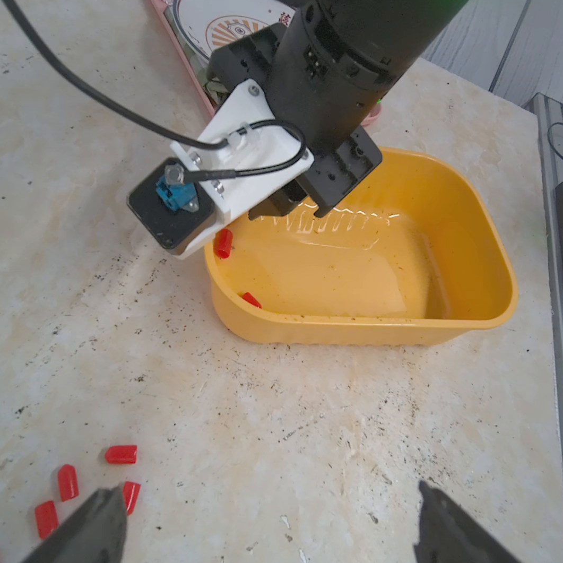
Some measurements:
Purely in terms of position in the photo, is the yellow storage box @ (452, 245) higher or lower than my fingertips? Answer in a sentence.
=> The yellow storage box @ (452, 245) is higher in the photo.
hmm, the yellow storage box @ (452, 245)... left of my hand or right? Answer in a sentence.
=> For the yellow storage box @ (452, 245), it's right.
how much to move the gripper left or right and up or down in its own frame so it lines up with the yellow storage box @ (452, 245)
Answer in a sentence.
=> Shift 7.1 inches to the right and 0.9 inches down.
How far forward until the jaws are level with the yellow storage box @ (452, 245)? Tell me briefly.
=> 9.8 inches in the pointing direction.
